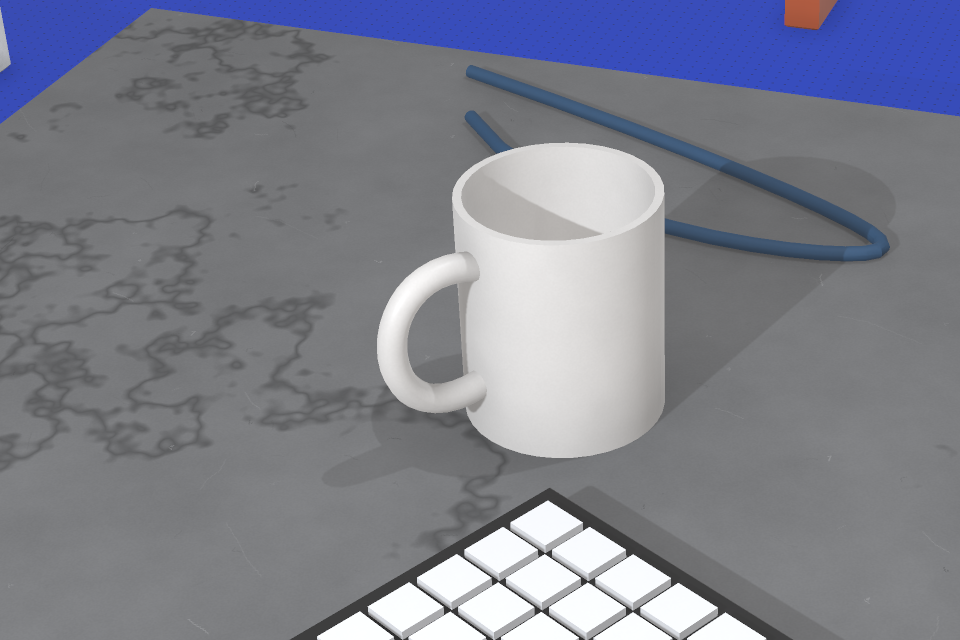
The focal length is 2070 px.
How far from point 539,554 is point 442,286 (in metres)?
0.095

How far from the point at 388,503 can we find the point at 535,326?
7.7 centimetres

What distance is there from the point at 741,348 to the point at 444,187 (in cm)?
17.2

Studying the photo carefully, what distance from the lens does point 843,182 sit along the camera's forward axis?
85.4cm

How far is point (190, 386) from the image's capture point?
750 mm

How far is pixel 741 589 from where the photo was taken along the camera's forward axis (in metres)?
0.639

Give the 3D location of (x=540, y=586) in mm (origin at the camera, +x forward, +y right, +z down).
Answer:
(618, 18, 80)

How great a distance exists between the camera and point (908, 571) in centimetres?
64.2

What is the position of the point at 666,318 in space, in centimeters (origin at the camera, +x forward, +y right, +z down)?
(77.2, 7.0, -0.1)

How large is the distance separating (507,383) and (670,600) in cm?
11.3

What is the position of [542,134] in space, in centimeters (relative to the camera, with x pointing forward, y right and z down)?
(90.3, 2.7, -8.1)

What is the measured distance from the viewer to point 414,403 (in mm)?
687

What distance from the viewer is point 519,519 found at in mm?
646

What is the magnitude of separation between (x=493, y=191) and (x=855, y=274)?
0.162m

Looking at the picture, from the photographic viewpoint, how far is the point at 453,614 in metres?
0.610

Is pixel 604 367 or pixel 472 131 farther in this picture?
pixel 472 131

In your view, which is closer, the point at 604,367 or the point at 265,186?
the point at 604,367

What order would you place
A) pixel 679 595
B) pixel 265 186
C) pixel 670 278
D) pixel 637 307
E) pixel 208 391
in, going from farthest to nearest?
1. pixel 265 186
2. pixel 670 278
3. pixel 208 391
4. pixel 637 307
5. pixel 679 595

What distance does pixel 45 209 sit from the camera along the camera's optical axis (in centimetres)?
86.8

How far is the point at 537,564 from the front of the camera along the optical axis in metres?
0.627

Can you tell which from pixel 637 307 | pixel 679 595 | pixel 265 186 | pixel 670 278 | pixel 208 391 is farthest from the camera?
pixel 265 186

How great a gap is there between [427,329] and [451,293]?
26mm

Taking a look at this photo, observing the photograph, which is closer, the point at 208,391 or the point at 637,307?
the point at 637,307
